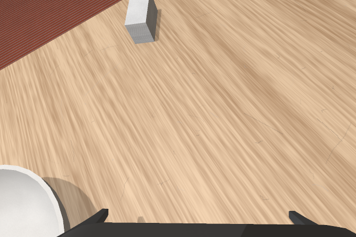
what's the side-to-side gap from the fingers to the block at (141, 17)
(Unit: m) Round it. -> 0.05 metres to the left
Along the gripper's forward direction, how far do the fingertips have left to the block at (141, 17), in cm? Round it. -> Around 8 centimetres
